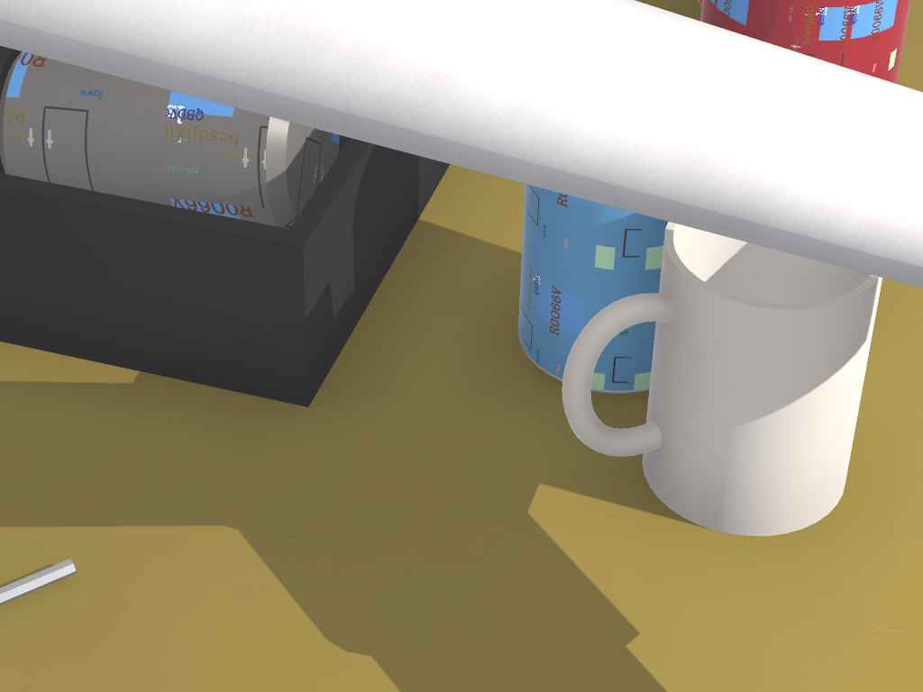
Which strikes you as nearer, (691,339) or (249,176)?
(691,339)

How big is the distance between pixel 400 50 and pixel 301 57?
0.024 meters

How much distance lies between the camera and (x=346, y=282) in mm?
794

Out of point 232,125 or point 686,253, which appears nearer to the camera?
point 686,253

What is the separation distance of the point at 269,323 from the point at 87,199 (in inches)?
3.19

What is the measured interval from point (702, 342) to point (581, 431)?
5.7 cm

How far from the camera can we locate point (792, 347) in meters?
0.674

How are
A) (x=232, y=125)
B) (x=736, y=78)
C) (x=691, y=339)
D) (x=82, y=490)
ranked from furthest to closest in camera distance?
(x=232, y=125)
(x=82, y=490)
(x=691, y=339)
(x=736, y=78)

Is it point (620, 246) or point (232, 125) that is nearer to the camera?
point (620, 246)

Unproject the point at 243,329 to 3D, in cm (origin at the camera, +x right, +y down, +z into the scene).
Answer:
(-8.2, -0.6, 76.4)

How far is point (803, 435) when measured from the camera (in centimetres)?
70.0

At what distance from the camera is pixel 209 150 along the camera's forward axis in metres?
0.796

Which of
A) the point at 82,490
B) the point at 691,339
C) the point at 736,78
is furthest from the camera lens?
the point at 82,490

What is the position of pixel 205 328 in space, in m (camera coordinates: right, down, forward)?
(-0.097, -0.007, 0.770)

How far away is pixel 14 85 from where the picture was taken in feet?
2.687

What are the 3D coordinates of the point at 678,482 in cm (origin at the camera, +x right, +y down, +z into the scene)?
(7.7, 4.9, 72.6)

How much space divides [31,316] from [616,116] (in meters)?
0.367

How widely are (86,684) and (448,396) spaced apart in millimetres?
192

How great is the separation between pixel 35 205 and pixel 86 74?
7.9 centimetres

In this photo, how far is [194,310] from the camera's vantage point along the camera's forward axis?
766 mm

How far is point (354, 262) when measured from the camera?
80.0 centimetres

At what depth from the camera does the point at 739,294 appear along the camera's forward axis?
29.50 inches

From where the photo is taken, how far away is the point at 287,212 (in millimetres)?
808
